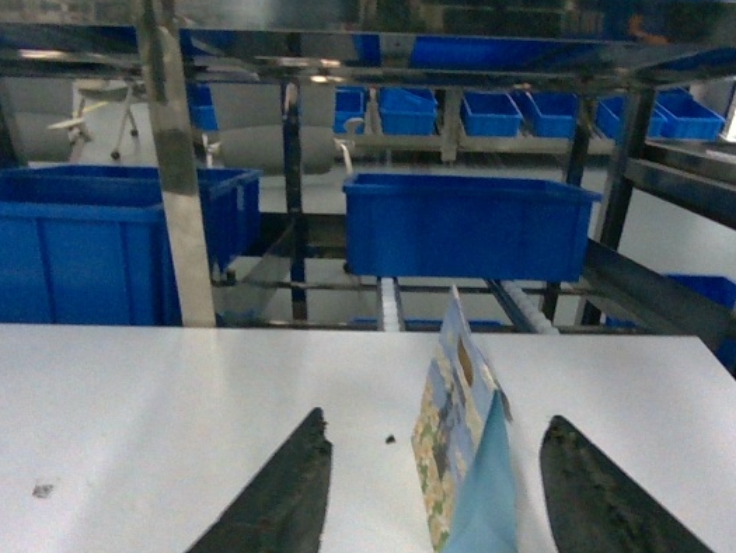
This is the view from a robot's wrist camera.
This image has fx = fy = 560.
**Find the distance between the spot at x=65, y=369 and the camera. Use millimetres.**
572 millimetres

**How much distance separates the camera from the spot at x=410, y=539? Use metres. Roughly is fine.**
0.39 metres

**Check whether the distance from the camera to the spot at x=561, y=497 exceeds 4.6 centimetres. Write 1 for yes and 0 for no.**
1

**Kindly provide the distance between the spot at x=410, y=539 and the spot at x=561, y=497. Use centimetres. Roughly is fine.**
34 centimetres

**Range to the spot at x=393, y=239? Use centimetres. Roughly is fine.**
103 centimetres

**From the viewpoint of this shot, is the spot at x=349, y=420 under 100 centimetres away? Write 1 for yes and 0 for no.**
1

